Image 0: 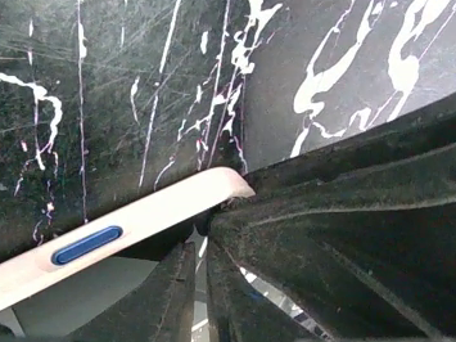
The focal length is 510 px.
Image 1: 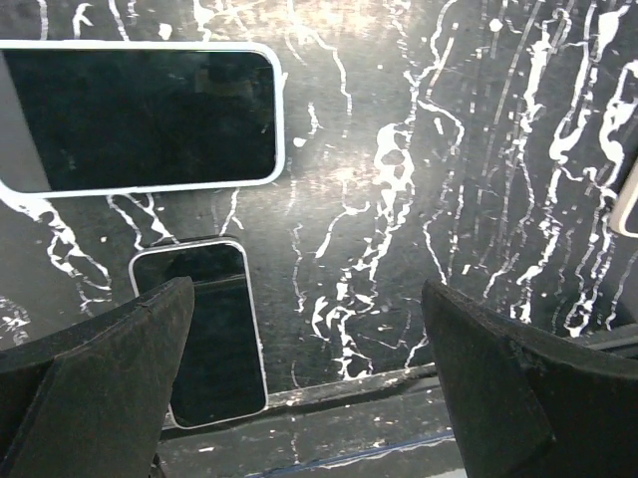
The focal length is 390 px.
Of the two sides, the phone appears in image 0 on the left.
